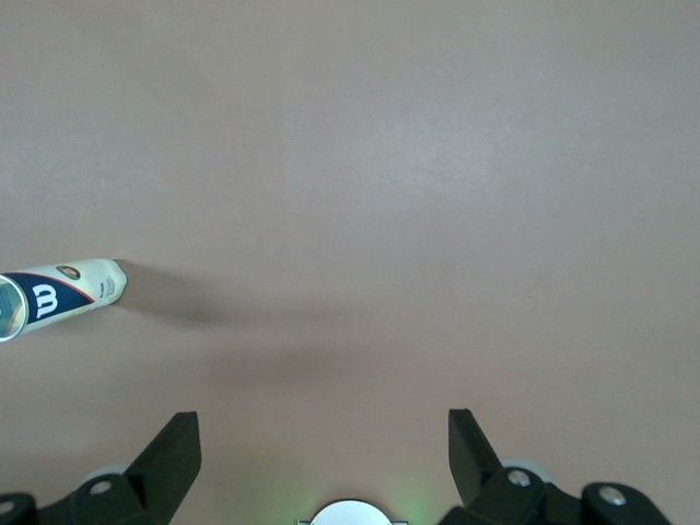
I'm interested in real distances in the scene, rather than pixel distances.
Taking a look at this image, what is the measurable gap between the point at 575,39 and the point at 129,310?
78.7cm

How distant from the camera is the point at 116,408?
69.1cm

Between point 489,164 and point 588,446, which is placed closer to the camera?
point 489,164

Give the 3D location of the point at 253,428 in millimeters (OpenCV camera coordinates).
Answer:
(-162, 267, 687)

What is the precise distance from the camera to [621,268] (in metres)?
0.640

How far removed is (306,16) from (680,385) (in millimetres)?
802

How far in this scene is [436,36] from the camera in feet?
1.994

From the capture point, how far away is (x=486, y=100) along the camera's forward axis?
61.7 cm

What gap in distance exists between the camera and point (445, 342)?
662 mm

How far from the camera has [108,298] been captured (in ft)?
2.025

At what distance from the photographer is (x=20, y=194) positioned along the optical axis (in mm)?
652

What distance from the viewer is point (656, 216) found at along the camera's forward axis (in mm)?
629

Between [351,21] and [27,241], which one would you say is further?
[27,241]

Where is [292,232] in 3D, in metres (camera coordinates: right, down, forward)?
(-0.092, -0.049, 0.648)

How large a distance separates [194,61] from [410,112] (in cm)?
32.9

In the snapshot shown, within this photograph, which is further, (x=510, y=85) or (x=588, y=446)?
(x=588, y=446)

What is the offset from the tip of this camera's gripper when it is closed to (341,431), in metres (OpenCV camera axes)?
(-0.007, 0.211, 0.520)

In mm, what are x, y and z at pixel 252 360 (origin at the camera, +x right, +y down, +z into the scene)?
(-160, 153, 674)

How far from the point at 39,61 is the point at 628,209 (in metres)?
0.909

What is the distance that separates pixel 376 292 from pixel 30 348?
570 millimetres

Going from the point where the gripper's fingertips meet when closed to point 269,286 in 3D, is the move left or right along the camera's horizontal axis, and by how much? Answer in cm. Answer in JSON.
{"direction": "left", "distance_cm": 11.8}

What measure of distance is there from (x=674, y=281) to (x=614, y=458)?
0.298 metres

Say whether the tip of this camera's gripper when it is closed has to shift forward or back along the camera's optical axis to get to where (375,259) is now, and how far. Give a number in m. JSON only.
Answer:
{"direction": "forward", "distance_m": 0.485}

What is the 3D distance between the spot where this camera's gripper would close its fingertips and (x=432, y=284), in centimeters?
50.6

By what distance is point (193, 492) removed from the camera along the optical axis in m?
0.704
